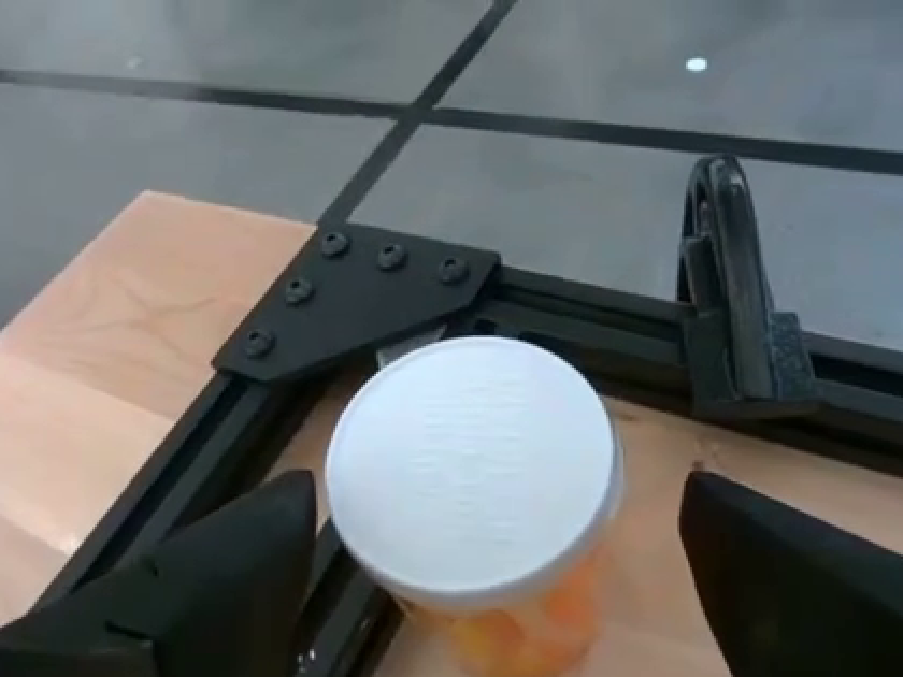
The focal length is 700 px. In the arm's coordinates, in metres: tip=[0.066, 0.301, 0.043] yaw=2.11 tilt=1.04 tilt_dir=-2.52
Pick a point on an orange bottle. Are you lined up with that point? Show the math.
Orange bottle: at (478, 506)
Going straight down, the gripper lands at: (496, 514)
Error right in the picture: about -0.002 m
Error up in the picture: about -0.002 m
Picture right, in the arm's axes = (cos(yaw), sin(yaw)) = (cos(2.11), sin(2.11)) = (-0.513, 0.858)
Picture up, in the arm's axes = (-sin(yaw), cos(yaw)) = (-0.858, -0.513)
Move = error right * picture right + error up * picture up = -0.002 * (-0.513, 0.858) + (-0.002) * (-0.858, -0.513) = (0.003, -0.001) m
New position = tip + move = (0.066, 0.301) + (0.003, -0.001) = (0.069, 0.300) m
Length of the move = sqrt(0.003^2 + (-0.001)^2) = 0.003 m
Lined up (within 0.02 m)? 0.003 < 0.02, so yes
